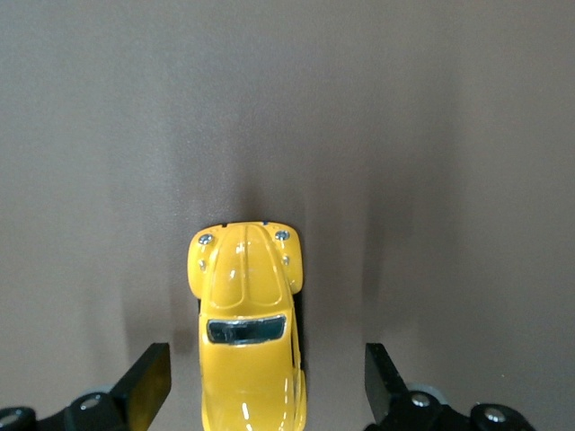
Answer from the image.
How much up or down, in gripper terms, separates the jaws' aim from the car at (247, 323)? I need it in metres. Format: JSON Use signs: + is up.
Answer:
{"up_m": 0.025}
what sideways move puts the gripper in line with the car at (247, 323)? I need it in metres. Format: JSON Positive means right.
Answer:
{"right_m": -0.006}
